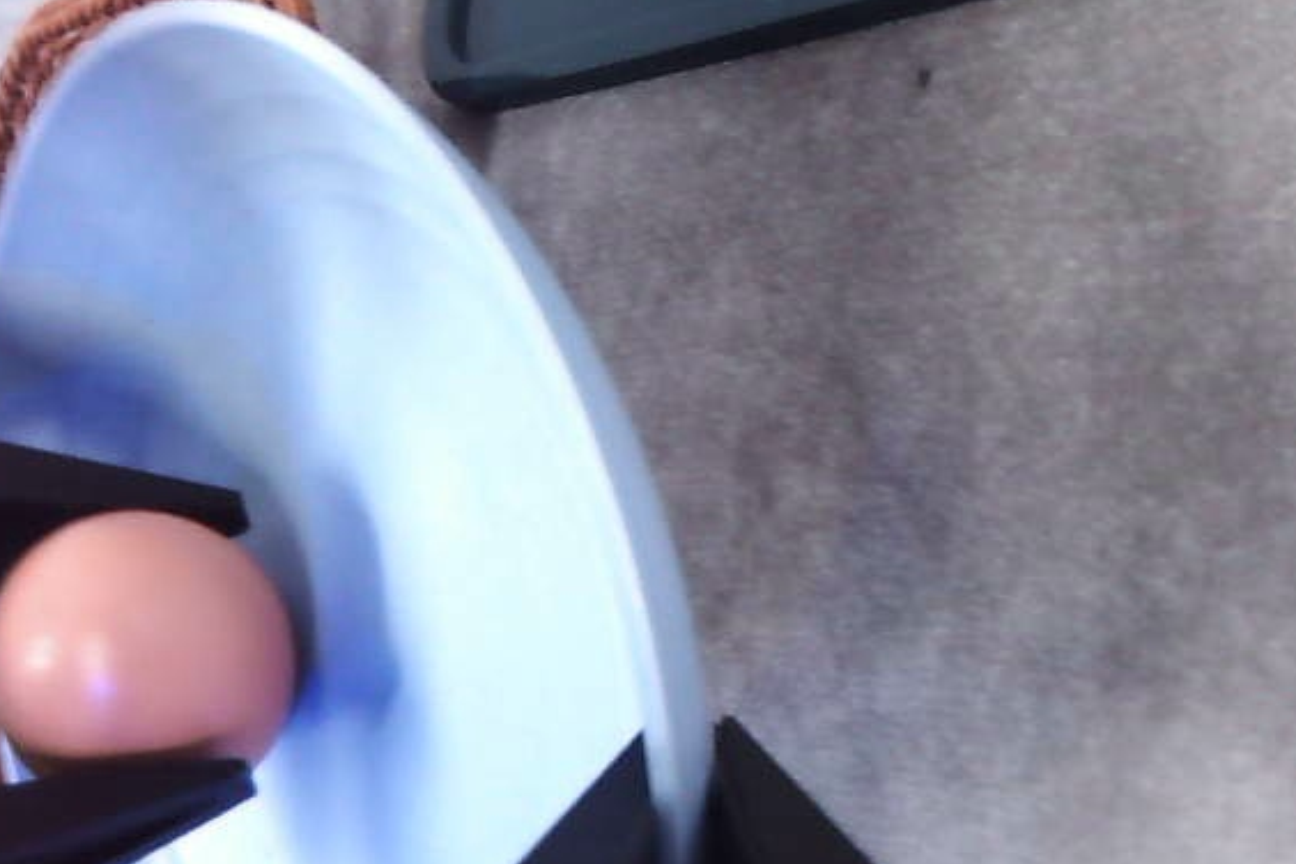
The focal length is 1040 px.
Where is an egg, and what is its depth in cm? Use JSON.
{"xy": [141, 630], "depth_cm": 14.8}
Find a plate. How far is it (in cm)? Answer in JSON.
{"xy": [258, 286], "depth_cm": 17.1}
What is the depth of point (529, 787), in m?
0.14
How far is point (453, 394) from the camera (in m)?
0.15
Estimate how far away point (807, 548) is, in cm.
22.3
